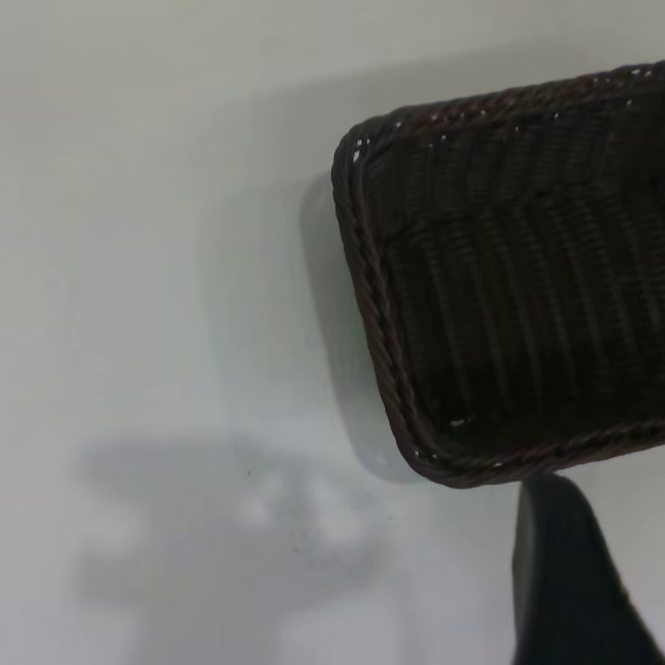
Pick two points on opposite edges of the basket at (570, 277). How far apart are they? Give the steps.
True size ≈ 19.5 cm
Opposite edges: (549, 81), (618, 455)
Size in pixels = √((618 − 549)² + (455 − 81)²) = 380 px
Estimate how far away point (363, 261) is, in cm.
42.4
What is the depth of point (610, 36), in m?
0.584
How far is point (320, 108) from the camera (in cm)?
54.5
